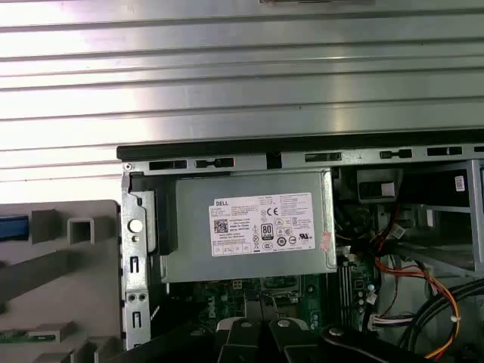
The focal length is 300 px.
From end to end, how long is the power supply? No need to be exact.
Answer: It comes to about 11 centimeters.
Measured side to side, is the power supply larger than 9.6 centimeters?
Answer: no
